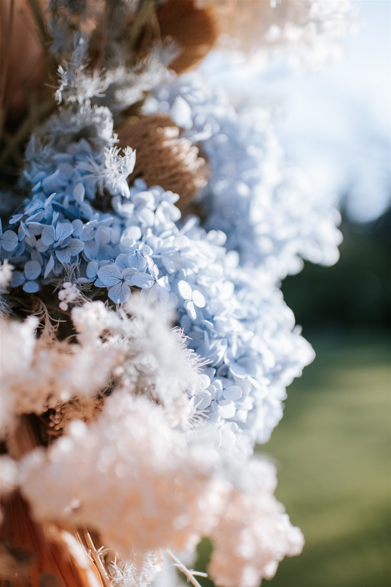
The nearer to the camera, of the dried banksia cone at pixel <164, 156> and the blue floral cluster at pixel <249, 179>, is the dried banksia cone.
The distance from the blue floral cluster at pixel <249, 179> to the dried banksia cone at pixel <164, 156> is 7.0 cm.
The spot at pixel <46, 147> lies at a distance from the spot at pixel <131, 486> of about 17.2 cm.
